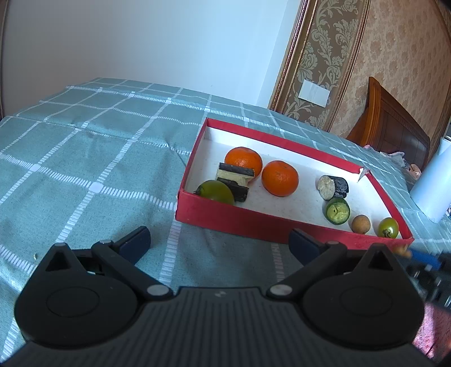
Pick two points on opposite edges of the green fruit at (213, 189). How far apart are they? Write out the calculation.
True span ≈ 3.0 cm
Edges: (199, 185), (232, 195)
Apparent span = √((232 - 199)² + (195 - 185)²) = 34 px
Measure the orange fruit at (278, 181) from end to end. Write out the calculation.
True span ≈ 4.0 cm
Edges: (272, 194), (287, 163)
Apparent span = √((287 - 272)² + (194 - 163)²) = 34 px
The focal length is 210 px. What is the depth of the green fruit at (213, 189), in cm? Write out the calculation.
Distance = focal length · true span / apparent span = 210 · 3.0 / 34 = 18.5 cm
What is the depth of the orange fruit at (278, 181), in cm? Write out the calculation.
Distance = focal length · true span / apparent span = 210 · 4.0 / 34 = 24.7 cm
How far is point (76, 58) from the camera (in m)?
0.580
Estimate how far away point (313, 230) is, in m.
0.165
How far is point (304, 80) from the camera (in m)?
0.779
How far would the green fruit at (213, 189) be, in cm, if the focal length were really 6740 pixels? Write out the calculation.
Distance = focal length · true span / apparent span = 6740 · 3.0 / 34 = 594.7 cm
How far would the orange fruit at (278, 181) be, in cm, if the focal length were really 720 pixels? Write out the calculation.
Distance = focal length · true span / apparent span = 720 · 4.0 / 34 = 84.7 cm
